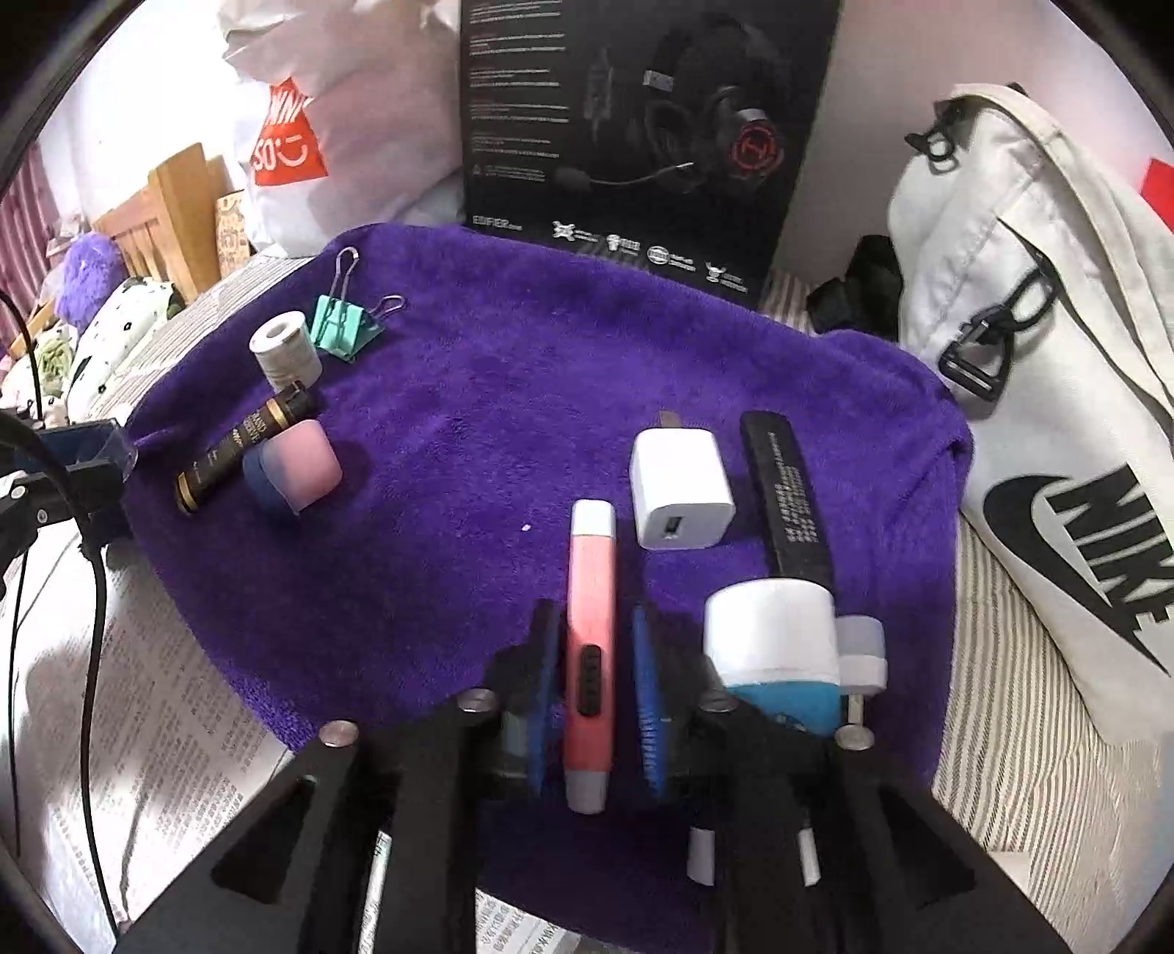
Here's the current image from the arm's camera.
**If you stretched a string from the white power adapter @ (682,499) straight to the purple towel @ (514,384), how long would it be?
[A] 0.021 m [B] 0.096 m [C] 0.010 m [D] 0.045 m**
[B]

